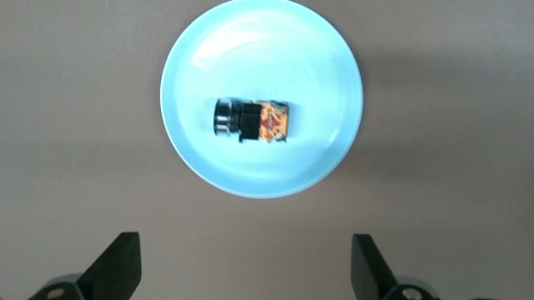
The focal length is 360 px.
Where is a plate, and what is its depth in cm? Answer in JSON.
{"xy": [247, 31], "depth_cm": 32.8}
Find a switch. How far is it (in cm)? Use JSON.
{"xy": [261, 122], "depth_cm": 32.1}
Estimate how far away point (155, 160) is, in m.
0.365
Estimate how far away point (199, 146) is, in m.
0.352
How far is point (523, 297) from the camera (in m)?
0.368
